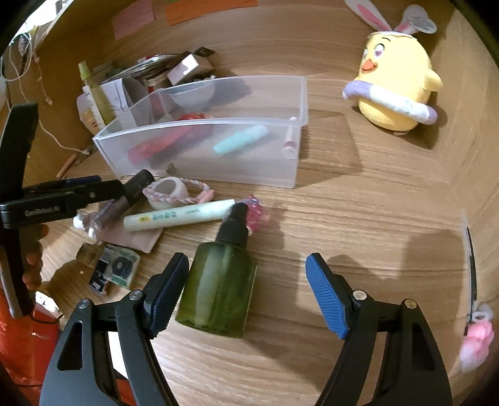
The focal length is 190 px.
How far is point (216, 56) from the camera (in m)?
0.322
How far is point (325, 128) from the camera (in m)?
0.253
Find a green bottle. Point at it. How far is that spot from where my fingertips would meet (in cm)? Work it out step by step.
Where the fingertips would meet: at (247, 260), depth: about 12.9 cm
Green bottle: at (219, 290), depth: about 9.4 cm
Forward = object depth - fingertip depth = 9.4 - 12.9 = -3.5 cm
Right of the fingertips: about -1.5 cm
Down from the fingertips: about 0.7 cm
Straight-line distance = sqrt(forward^2 + right^2 + down^2) = sqrt((-3.5)^2 + (-1.5)^2 + 0.7^2) = 3.9 cm
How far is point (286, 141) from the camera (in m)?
0.141
